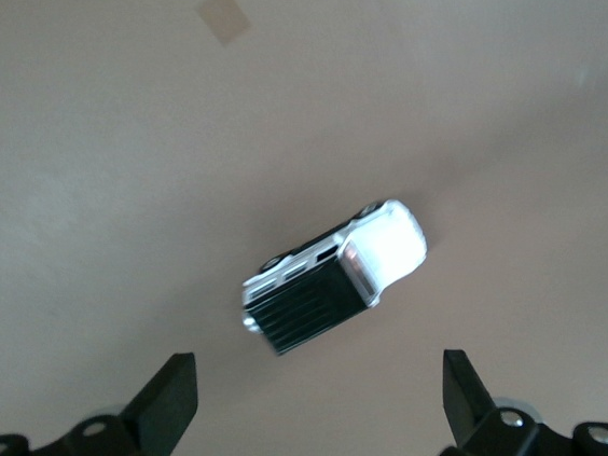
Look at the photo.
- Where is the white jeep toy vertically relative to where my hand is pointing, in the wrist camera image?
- Up: 0.006 m.
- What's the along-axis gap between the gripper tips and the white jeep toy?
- 0.104 m.
